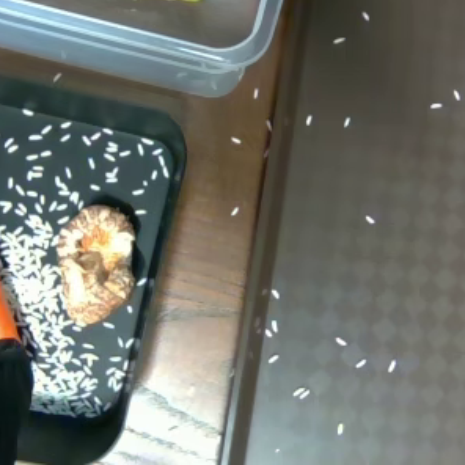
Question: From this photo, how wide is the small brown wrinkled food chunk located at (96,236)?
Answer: 0.036 metres

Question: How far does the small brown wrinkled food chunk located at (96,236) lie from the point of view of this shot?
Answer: 0.282 metres

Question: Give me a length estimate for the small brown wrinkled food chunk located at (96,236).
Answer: 0.062 metres

